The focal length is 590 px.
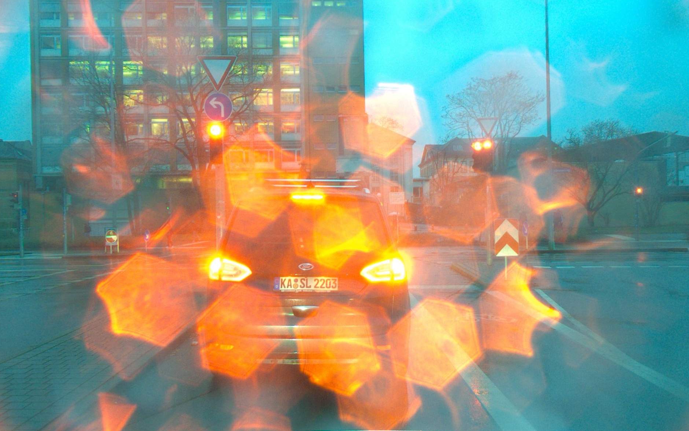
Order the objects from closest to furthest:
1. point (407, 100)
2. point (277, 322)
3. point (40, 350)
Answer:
point (277, 322)
point (40, 350)
point (407, 100)

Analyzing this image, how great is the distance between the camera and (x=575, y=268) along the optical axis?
12.1 metres

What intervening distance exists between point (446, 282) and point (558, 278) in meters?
2.28

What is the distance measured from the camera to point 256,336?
4607 millimetres

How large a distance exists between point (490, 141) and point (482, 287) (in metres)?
2.94

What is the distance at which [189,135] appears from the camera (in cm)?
1248

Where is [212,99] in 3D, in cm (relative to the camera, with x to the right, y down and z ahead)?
(-279, -234, 1251)

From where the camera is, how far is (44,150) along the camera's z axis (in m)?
77.1

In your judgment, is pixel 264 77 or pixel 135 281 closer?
pixel 264 77

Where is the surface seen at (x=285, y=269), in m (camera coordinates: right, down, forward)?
(-0.47, 0.41, 4.70)

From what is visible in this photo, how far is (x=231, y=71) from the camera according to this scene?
12.6 meters

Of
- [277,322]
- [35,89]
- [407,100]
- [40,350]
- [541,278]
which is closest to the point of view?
[277,322]

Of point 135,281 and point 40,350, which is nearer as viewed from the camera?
point 40,350

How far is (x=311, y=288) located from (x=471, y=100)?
467 inches

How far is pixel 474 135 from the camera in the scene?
1252 cm

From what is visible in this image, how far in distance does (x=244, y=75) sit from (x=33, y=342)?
7065 mm

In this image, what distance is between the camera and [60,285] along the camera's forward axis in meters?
27.5

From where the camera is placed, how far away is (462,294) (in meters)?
12.5

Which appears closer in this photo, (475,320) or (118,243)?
(475,320)

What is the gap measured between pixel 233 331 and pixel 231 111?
28.5ft

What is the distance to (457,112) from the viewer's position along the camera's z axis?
15563 millimetres

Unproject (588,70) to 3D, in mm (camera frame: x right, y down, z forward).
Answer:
(6085, -3450, 14616)

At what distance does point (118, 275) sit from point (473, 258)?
21113 mm
